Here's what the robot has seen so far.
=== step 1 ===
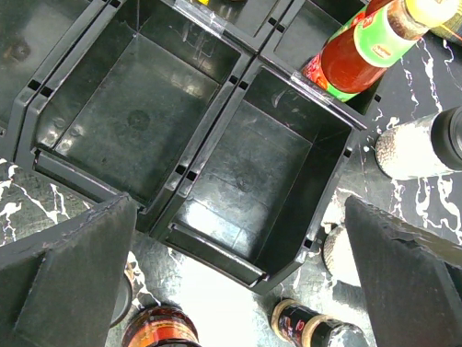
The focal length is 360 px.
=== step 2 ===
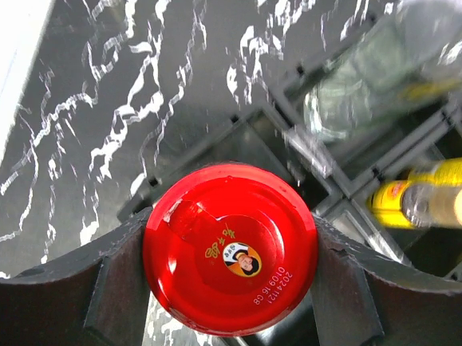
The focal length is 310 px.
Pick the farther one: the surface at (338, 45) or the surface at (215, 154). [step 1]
surface at (215, 154)

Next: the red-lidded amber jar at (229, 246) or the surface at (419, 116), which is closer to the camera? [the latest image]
red-lidded amber jar at (229, 246)

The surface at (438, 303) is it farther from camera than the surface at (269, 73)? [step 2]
No.

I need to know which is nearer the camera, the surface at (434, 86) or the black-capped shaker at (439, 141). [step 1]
black-capped shaker at (439, 141)

